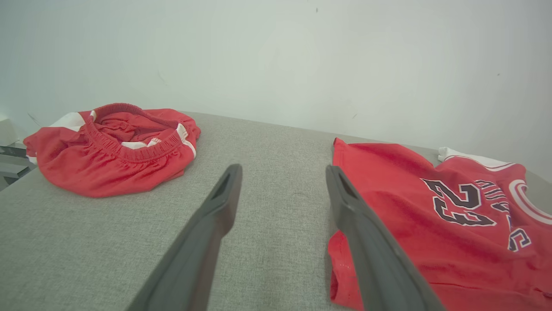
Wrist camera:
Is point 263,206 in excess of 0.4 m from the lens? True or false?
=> false
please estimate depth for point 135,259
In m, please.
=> 0.179
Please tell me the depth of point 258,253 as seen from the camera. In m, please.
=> 0.198
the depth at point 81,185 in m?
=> 0.221
